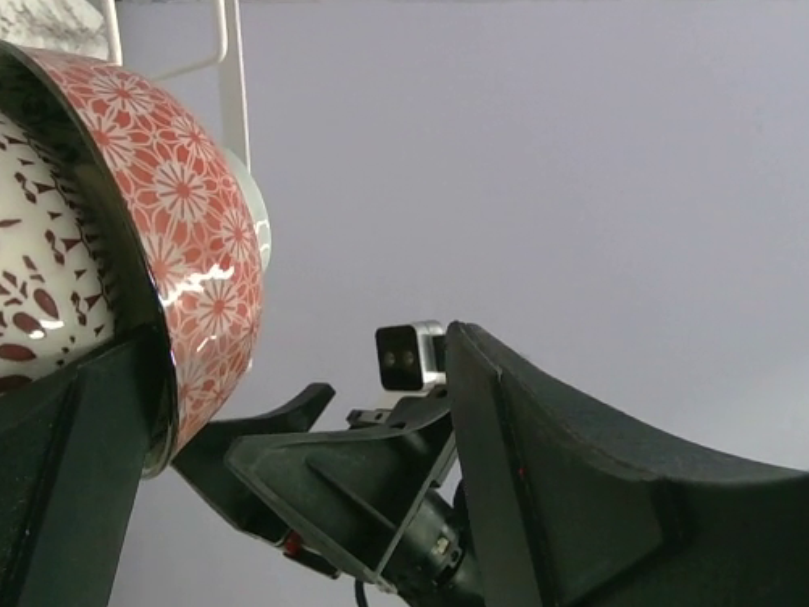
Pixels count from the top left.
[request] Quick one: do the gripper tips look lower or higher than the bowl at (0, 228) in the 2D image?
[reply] Lower.
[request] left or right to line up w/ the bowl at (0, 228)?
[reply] Left.
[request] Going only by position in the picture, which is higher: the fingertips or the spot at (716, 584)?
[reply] The fingertips.
